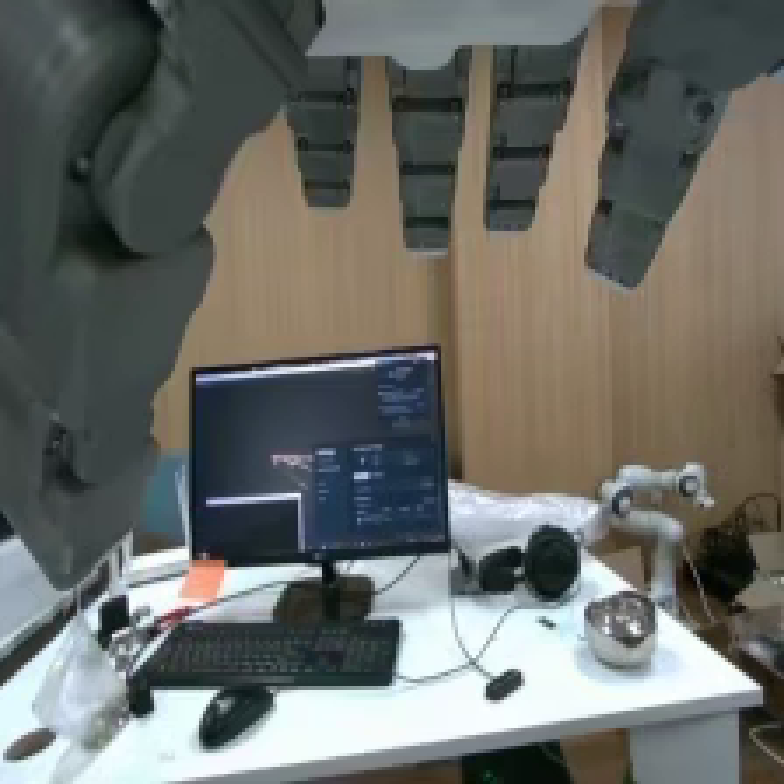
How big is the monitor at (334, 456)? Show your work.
True span ≈ 53.9 cm
Opposite edges: (195, 467), (446, 449)
Span in the image = √((446 − 195)² + (467 − 449)²) = 252 px
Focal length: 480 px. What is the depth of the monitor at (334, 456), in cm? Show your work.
Depth = focal length × true span / span in the image = 480 × 53.9 / 252 = 102.7 cm
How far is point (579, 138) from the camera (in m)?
2.560
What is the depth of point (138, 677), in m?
0.796
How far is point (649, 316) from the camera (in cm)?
290.8
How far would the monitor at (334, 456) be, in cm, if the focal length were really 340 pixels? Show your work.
Depth = focal length × true span / span in the image = 340 × 53.9 / 252 = 72.7 cm
